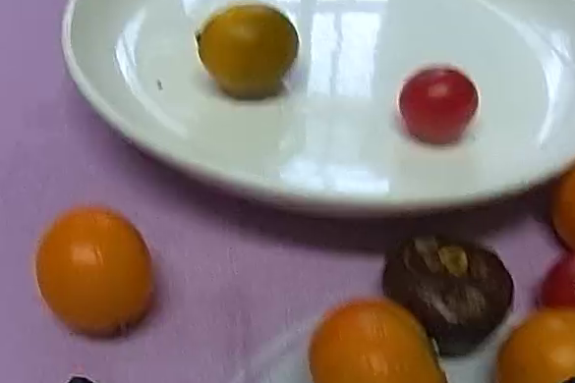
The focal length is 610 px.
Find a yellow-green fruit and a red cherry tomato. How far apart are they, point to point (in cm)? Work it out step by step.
Yellow-green fruit: at (249, 48), depth ~ 23.1 cm
Red cherry tomato: at (439, 103), depth ~ 22.2 cm
Gap across the image ~ 7.7 cm
Depth gap = 23.1 - 22.2 = 0.9 cm
Straight-line distance = sqrt(gap across the image**2 + depth gap**2) = sqrt(7.7**2 + 0.9**2) = 7.8 cm
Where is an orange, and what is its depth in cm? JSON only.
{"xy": [376, 375], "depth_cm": 14.7}
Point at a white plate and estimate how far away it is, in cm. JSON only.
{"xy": [160, 90], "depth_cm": 24.8}
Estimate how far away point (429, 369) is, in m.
0.152
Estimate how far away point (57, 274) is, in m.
0.166
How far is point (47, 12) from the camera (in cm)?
29.4
